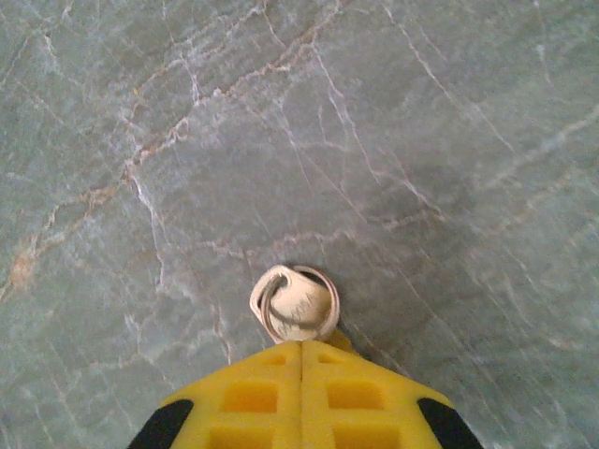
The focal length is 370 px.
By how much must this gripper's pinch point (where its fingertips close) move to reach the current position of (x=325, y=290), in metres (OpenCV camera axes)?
(0.006, -0.016, 0.009)

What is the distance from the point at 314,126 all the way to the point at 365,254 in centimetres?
3.9

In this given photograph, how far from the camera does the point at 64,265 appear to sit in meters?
0.131

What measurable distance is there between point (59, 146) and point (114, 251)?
4.4 centimetres

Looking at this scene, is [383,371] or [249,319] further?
[249,319]

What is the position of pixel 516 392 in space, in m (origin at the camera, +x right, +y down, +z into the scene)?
(0.054, 0.043, 0.091)

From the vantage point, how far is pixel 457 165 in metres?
0.093

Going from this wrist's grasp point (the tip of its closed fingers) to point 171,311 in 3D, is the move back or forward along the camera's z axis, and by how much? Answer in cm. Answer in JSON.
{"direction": "forward", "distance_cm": 2.5}

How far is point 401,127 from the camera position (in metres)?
0.097

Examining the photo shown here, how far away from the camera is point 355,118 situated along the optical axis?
10.0 cm

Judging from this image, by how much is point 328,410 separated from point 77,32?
14.3 cm

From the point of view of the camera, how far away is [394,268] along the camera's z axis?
0.098m

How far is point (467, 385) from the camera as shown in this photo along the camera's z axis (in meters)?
0.094

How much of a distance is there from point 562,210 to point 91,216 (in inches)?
5.57

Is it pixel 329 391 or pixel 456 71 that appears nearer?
pixel 329 391

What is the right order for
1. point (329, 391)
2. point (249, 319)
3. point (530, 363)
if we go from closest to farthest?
1. point (329, 391)
2. point (530, 363)
3. point (249, 319)

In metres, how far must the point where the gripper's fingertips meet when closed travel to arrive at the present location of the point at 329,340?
0.011

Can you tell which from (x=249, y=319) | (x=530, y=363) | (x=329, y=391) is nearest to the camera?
(x=329, y=391)

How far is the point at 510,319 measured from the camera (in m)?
0.091

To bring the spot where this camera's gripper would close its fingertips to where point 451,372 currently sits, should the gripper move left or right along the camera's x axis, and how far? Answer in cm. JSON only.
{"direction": "right", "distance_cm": 3.9}

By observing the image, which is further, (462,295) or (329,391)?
(462,295)

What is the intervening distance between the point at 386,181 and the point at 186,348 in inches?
3.21

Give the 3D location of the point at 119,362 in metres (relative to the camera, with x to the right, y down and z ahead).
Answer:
(-0.064, 0.049, 0.125)

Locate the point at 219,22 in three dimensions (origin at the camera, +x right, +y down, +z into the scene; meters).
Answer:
(-0.025, -0.060, 0.110)

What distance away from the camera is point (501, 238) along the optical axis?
91mm

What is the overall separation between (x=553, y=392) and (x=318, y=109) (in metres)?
0.094

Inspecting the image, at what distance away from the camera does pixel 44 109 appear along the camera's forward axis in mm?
131
